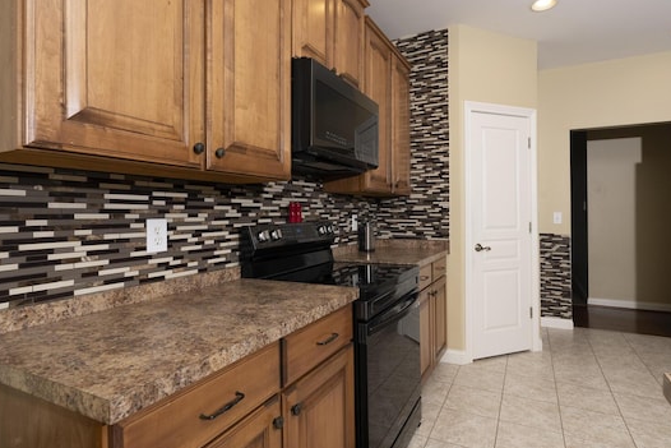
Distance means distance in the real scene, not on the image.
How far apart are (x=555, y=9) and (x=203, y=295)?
121 inches

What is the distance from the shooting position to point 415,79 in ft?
10.2

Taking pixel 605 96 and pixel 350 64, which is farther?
pixel 605 96

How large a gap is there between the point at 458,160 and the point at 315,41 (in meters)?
1.70

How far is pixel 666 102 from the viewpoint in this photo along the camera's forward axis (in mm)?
3212

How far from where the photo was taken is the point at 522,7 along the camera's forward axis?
2539mm

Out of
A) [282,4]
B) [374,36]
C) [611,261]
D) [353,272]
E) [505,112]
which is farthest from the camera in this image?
[611,261]

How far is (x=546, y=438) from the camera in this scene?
1911 mm

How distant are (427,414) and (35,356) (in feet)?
6.61

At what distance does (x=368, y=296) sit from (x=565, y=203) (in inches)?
125

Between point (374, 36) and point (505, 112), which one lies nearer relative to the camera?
point (374, 36)

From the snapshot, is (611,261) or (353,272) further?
(611,261)

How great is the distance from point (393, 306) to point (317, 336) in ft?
1.90

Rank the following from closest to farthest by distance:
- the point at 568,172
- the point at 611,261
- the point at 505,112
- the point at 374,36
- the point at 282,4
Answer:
the point at 282,4 → the point at 374,36 → the point at 505,112 → the point at 568,172 → the point at 611,261

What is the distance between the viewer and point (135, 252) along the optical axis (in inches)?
51.3

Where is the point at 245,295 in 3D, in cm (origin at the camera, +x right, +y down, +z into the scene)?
(-32, 26, 136)

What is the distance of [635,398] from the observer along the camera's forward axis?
2260mm

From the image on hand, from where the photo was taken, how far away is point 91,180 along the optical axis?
3.86 ft

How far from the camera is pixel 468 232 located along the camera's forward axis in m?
2.92

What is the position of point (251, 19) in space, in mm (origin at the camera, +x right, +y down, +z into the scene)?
(-296, -735, 1303)

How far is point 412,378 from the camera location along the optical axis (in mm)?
1902

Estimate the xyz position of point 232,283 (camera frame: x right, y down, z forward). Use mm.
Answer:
(-430, 251, 1597)

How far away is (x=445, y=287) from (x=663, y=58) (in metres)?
3.05
